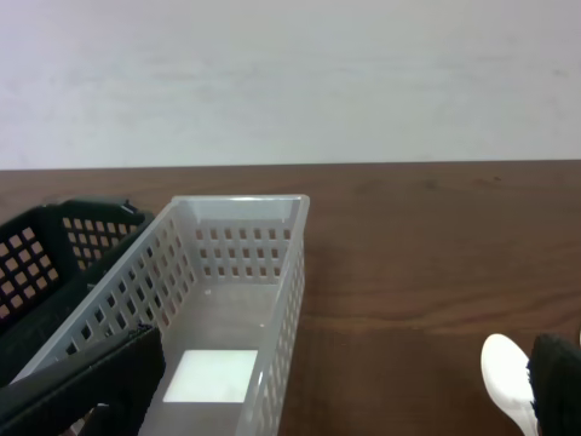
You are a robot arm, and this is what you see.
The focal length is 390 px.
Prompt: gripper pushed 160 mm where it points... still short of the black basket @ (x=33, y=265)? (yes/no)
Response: Yes.

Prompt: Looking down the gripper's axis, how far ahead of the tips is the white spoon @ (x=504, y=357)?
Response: 145 mm.

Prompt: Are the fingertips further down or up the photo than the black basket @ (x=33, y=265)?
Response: Down.

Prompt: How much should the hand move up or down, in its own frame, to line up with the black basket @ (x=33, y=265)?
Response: 129 mm down.

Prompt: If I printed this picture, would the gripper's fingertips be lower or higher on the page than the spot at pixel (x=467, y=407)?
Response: Higher.

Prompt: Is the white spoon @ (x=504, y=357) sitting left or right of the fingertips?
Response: Right.

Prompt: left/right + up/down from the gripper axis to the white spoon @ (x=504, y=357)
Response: 116 mm right, then 141 mm down.

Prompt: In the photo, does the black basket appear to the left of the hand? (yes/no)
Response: Yes.

